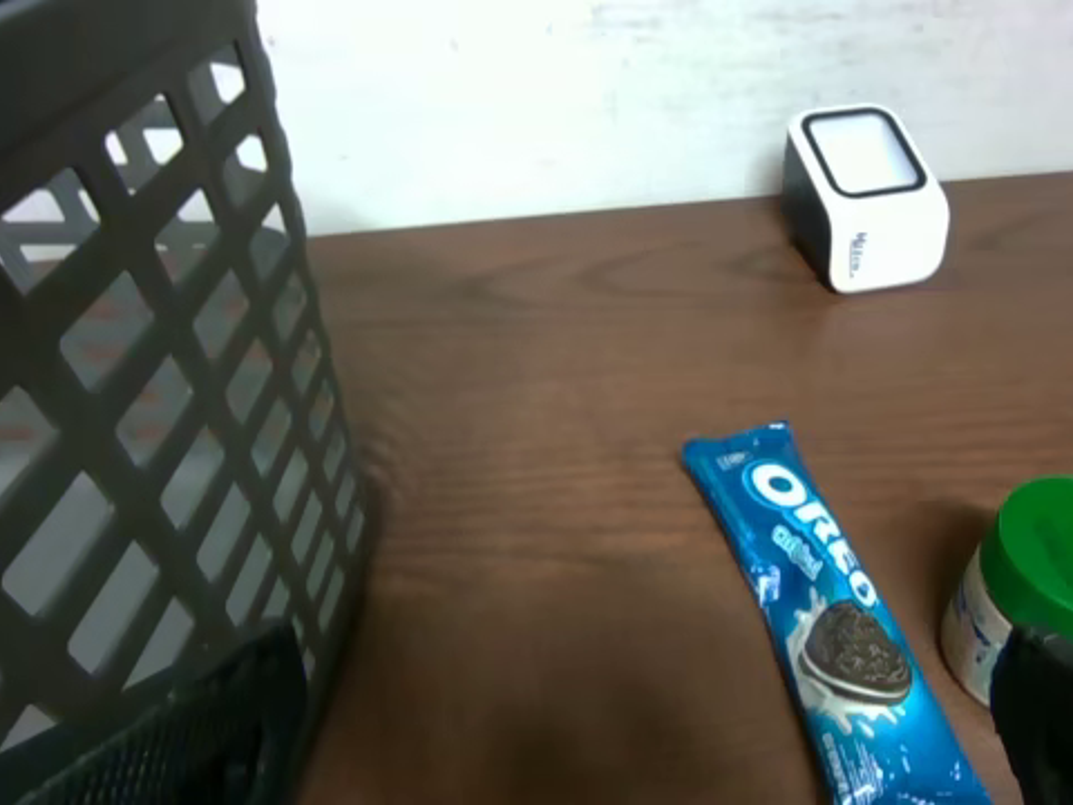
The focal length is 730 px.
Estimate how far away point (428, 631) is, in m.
0.325
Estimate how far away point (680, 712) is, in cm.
29.9
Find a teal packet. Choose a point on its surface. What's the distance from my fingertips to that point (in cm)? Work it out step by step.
Where the fingertips would meet: pixel (634, 660), depth ≈ 9.5 cm
Teal packet: pixel (877, 727), depth ≈ 26.8 cm
Ahead = object depth - fingertip depth = 26.8 - 9.5 = 17.3 cm
Right of the fingertips ≈ 8.8 cm
Down from the fingertips ≈ 8.6 cm
Distance = √(ahead² + right² + down²) = √(17.3² + 8.8² + 8.6²) = 21.2 cm
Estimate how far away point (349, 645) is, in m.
0.322
